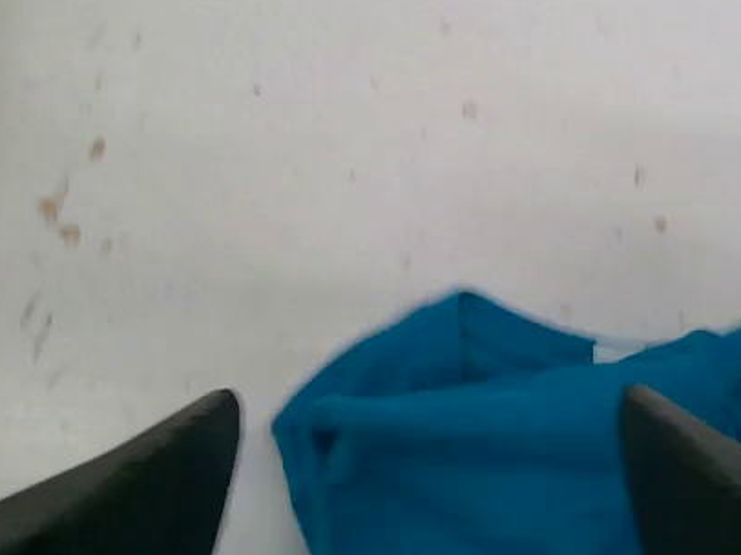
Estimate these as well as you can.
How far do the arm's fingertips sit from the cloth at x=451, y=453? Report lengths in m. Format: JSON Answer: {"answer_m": 0.12}
